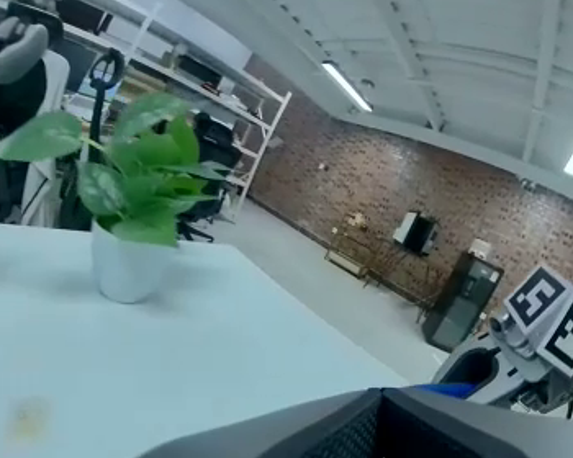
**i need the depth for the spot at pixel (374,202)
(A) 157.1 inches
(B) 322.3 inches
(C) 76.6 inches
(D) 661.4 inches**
(A) 157.1 inches

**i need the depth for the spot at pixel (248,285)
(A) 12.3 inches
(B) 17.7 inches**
(B) 17.7 inches

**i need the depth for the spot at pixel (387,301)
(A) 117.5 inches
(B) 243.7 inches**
(A) 117.5 inches

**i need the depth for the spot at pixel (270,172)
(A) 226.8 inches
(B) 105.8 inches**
(A) 226.8 inches

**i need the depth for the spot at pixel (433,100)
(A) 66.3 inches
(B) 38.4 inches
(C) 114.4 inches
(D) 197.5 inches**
(C) 114.4 inches

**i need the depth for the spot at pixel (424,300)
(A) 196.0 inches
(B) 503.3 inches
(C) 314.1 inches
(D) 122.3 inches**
(D) 122.3 inches

